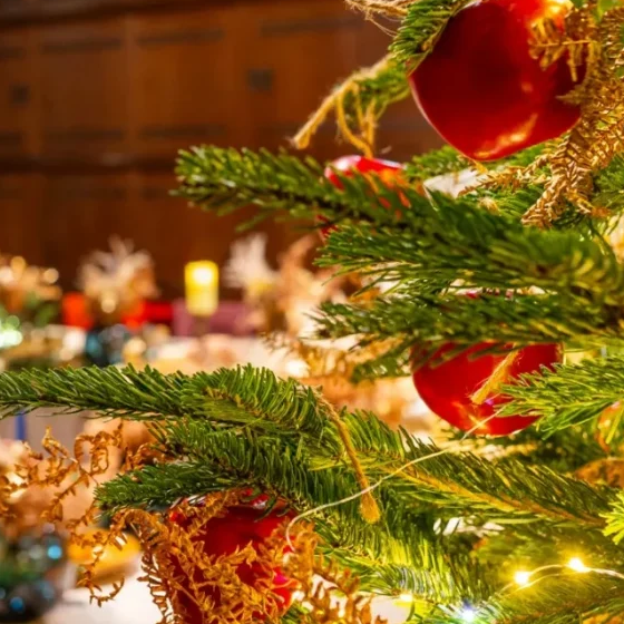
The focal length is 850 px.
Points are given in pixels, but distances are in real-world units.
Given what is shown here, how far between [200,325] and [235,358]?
0.95 m

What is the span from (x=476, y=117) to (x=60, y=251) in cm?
582

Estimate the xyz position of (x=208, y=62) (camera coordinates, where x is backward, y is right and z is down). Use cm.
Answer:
(-535, -65, -157)

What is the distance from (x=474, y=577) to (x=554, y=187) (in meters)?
0.23

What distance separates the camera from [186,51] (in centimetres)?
538

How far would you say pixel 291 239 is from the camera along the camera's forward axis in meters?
5.10

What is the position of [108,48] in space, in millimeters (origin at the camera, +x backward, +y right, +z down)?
(-5569, -1338, -1734)

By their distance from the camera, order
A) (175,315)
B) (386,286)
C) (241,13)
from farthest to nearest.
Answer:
(241,13)
(175,315)
(386,286)

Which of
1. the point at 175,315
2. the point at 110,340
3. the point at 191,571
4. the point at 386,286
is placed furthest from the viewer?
the point at 175,315

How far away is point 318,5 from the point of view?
5.00 m

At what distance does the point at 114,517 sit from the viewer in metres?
0.42

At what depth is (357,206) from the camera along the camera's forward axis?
26 cm

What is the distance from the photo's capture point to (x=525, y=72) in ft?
1.12

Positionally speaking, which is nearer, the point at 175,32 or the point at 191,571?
the point at 191,571

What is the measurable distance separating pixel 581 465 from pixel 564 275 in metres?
0.35

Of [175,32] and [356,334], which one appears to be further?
[175,32]

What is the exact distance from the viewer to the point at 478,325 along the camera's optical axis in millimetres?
280

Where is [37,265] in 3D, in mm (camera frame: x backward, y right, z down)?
(-5970, -1929, -325)

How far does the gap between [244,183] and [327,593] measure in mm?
192

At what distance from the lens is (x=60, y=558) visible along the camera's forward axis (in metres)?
1.09

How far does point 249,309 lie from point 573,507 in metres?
3.32

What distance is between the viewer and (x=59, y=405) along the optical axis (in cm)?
38

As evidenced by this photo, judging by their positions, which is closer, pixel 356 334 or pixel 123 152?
pixel 356 334
